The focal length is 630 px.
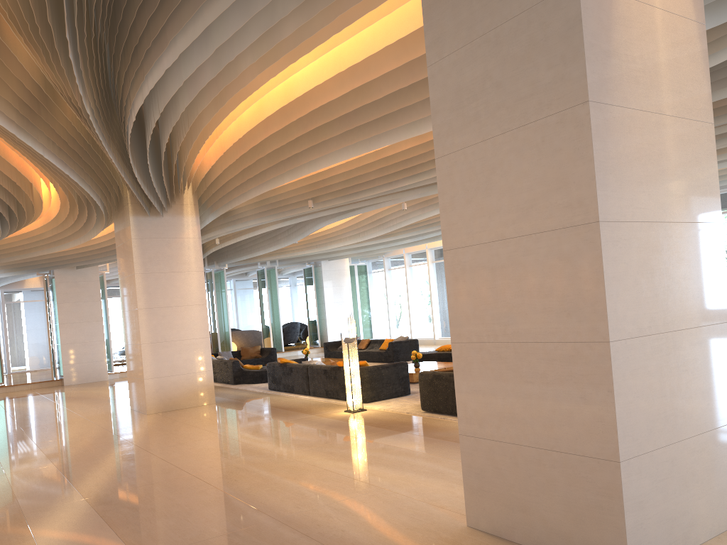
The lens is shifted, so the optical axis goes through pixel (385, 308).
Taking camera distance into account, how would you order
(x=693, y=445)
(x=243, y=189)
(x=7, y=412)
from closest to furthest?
1. (x=693, y=445)
2. (x=243, y=189)
3. (x=7, y=412)

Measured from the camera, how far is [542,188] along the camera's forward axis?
11.6 ft

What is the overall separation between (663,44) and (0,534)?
5881mm

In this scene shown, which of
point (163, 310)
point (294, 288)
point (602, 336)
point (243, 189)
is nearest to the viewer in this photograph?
point (602, 336)

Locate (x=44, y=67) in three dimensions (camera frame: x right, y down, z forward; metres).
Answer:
(-3.08, -2.18, 5.69)

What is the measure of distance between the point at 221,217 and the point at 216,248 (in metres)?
3.73

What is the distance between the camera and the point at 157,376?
11251mm

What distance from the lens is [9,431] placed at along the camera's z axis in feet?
34.5

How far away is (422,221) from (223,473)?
463 inches

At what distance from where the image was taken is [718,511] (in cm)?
377

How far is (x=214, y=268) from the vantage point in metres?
22.3

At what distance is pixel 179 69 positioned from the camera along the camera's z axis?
5.43 meters

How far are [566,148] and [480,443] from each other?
6.27 ft

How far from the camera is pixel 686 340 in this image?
3.66m

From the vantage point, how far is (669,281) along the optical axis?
3592 millimetres

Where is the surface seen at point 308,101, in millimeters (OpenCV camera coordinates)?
(-880, -2372, 7210)

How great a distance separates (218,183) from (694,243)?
8.37m

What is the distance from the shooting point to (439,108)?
13.8ft

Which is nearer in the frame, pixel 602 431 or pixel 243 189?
pixel 602 431

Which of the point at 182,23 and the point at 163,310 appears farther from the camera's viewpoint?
the point at 163,310

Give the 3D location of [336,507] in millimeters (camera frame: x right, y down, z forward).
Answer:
(-386, 1556, 4941)

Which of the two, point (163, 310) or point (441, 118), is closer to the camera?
point (441, 118)

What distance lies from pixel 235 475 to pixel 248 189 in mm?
5276
